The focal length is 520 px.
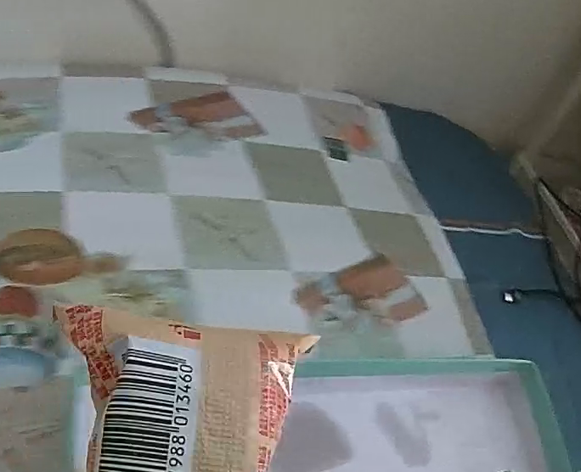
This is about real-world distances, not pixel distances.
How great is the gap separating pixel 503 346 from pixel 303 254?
0.171 meters

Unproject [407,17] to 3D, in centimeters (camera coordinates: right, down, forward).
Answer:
(12.1, -21.4, 47.0)

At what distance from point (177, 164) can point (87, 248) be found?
3.91 inches

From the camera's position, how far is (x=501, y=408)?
1.058 ft

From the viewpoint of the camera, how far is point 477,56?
0.526m

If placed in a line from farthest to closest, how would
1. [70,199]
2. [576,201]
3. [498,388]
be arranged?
[576,201] > [498,388] > [70,199]

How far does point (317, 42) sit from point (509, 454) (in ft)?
1.219

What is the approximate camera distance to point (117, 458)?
0.083 meters

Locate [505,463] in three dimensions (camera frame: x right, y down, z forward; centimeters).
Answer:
(14.7, 13.4, 29.6)

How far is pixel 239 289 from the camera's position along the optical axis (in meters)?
0.296

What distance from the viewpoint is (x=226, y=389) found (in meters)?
0.102

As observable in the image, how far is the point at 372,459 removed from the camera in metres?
0.257

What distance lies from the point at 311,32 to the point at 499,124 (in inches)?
11.32

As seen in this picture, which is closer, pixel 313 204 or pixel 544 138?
pixel 313 204

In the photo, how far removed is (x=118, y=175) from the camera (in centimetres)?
32.0

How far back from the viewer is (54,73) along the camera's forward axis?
36.6 centimetres

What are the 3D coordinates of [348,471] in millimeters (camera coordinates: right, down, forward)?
(34, 117, 247)

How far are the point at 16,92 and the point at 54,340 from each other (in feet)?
0.699

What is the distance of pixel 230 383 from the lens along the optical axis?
10.3 cm

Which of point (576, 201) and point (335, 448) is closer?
point (335, 448)

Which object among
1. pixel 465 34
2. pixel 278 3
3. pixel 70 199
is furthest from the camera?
pixel 465 34

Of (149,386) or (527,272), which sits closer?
(149,386)

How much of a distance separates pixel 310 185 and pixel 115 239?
0.157 m
